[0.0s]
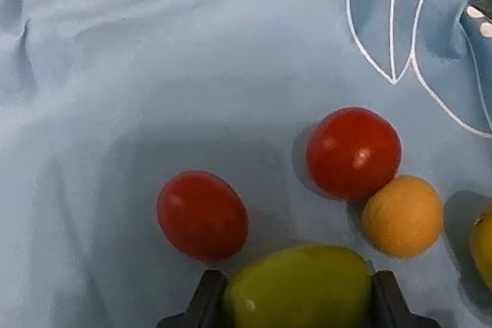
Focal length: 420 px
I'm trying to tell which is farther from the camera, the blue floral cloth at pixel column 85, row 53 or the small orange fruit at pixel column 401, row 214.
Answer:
Checking the blue floral cloth at pixel column 85, row 53 against the small orange fruit at pixel column 401, row 214, the farther from the camera turns out to be the blue floral cloth.
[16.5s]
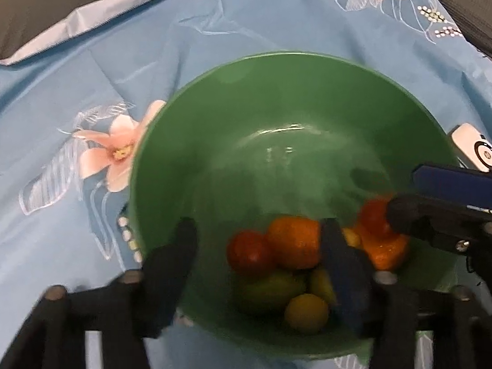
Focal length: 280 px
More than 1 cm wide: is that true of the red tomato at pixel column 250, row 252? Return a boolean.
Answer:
True
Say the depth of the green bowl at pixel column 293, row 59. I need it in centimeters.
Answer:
The distance between the lens and the green bowl at pixel column 293, row 59 is 21 cm.
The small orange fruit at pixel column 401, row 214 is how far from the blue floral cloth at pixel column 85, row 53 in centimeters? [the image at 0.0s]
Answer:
The blue floral cloth at pixel column 85, row 53 and the small orange fruit at pixel column 401, row 214 are 14 cm apart.
